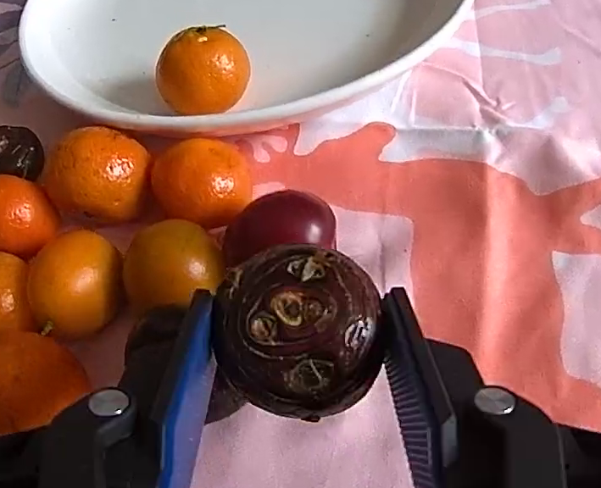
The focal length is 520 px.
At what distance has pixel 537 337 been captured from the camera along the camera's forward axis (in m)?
0.163

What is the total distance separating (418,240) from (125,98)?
152 mm

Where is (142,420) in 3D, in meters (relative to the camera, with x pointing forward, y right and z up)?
(0.078, -0.025, -0.029)

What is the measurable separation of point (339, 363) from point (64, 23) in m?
0.262

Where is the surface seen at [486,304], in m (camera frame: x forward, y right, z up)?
(0.172, 0.064, -0.022)

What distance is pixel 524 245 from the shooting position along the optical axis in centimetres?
18.0

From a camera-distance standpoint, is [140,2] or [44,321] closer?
[44,321]

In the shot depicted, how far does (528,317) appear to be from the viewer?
0.167m

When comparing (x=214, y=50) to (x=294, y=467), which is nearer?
(x=294, y=467)

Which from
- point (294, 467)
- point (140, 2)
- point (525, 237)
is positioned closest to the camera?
point (294, 467)

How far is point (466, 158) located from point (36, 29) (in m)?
0.231

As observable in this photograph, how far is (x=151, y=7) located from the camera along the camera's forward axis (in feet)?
0.908

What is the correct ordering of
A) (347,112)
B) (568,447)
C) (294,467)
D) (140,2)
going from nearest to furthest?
(568,447), (294,467), (347,112), (140,2)

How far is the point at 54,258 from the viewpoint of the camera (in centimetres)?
16.6

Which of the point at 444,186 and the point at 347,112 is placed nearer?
the point at 444,186

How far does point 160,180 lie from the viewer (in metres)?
0.185

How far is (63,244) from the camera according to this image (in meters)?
0.169

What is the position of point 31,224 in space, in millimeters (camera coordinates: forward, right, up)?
(184, -104, 5)

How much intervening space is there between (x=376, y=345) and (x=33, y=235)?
143 millimetres

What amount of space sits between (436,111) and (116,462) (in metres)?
0.195

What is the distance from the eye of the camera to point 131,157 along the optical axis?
18.5cm

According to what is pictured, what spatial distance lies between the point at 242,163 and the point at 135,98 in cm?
8.2

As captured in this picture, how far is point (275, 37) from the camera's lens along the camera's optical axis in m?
0.249
